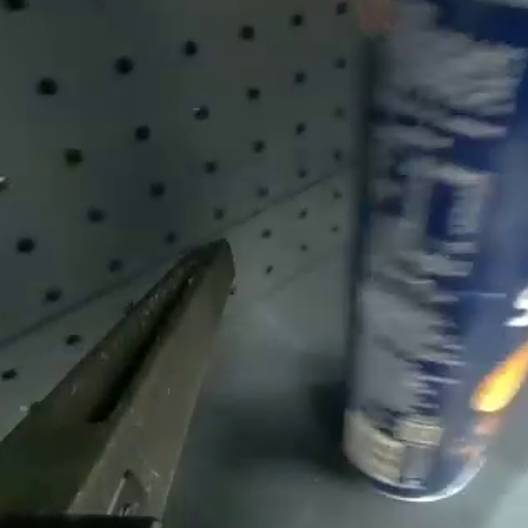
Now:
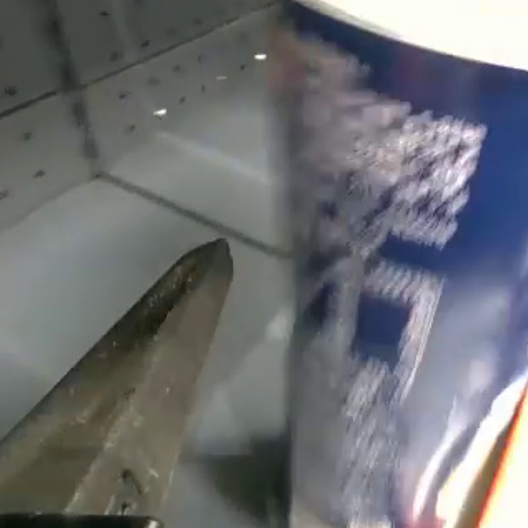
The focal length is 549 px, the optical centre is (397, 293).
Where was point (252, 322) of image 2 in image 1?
out of view
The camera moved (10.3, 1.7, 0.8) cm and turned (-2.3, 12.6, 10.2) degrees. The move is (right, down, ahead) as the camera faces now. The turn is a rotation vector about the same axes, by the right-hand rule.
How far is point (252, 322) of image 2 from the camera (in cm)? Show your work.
Same point in image 1: out of view, so can't triangulate
Depth by eye ~ 26.6 cm
